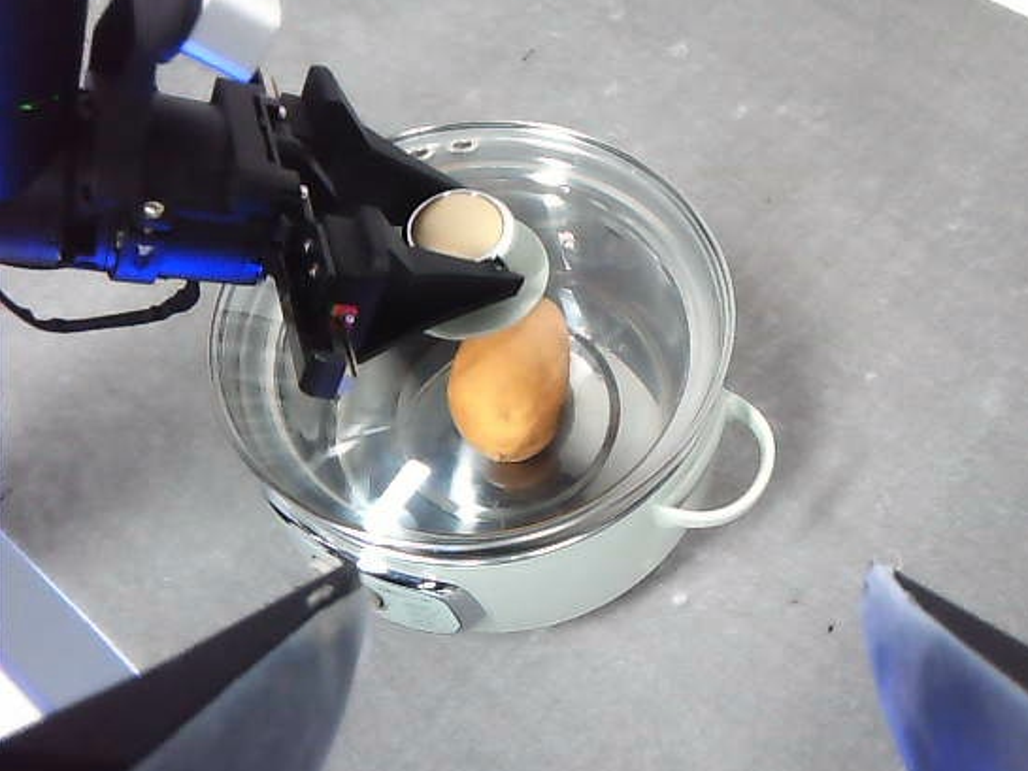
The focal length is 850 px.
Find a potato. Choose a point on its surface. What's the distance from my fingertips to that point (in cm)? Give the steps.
Where the fingertips would meet: pixel (616, 583), depth ≈ 13.4 cm
Potato: pixel (508, 389), depth ≈ 43.2 cm
Ahead = object depth − fingertip depth = 43.2 − 13.4 = 29.8 cm
Right of the fingertips ≈ -5.5 cm
Down from the fingertips ≈ -4.1 cm
Straight-line distance = √(ahead² + right² + down²) = √(29.8² + (-5.5)² + (-4.1)²) = 30.6 cm
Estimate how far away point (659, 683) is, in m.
0.470
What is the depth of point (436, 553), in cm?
36.6
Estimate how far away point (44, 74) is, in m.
0.266
